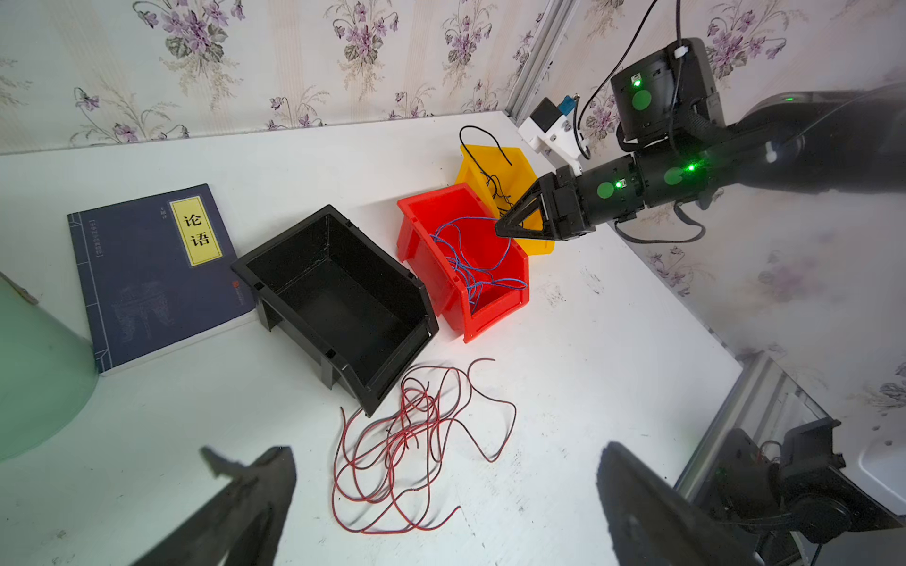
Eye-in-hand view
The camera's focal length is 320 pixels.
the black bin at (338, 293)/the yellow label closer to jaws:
black bin
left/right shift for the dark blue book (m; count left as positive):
0.291
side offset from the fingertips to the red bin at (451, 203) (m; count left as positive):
-0.006
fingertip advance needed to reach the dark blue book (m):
0.223
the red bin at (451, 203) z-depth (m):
0.458
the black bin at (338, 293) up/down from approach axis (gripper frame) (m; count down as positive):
0.102
